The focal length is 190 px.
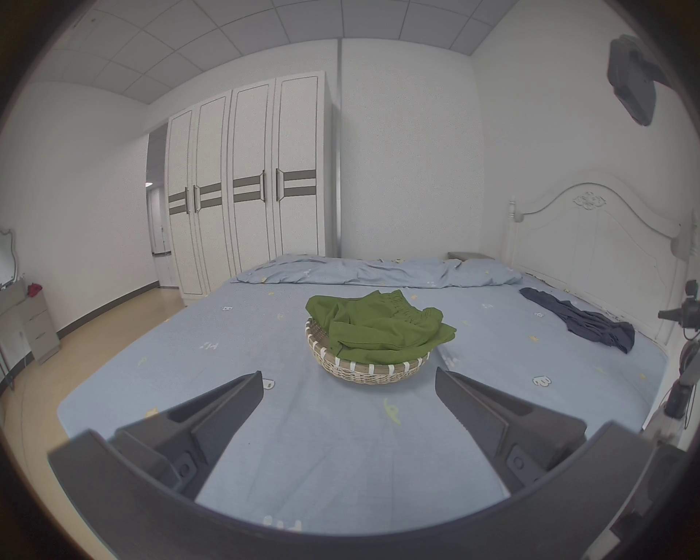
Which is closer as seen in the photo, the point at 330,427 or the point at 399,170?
the point at 330,427

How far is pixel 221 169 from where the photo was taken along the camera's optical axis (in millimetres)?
1223

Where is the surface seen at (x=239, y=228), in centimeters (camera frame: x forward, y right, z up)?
(137.3, -89.2, 41.8)

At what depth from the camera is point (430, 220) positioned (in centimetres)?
178.8

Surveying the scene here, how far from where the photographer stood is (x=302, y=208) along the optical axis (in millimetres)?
1318

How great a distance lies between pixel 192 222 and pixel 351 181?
1.537 metres

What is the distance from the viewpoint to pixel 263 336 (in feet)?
1.591

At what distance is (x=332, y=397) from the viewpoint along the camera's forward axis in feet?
0.999

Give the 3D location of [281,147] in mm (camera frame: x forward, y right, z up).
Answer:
(1178, -508, 985)

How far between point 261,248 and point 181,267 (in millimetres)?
998

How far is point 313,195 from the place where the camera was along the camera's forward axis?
128.8 cm

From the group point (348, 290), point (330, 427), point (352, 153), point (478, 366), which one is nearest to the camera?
point (330, 427)

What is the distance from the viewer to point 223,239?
140.5 cm

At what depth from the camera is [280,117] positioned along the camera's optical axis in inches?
43.35

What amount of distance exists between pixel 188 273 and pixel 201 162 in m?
1.051

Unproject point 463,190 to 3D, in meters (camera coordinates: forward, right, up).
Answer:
(1.679, 1.184, 0.938)

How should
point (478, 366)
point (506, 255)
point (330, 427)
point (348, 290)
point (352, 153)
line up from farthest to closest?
point (352, 153), point (506, 255), point (348, 290), point (478, 366), point (330, 427)

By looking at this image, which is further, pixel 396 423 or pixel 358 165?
pixel 358 165

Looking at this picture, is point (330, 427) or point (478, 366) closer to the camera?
point (330, 427)

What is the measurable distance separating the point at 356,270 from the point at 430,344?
0.653 meters

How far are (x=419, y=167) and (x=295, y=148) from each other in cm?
118.9

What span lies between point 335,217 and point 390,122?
44.27 inches

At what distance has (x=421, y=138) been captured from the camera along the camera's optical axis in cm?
154.4
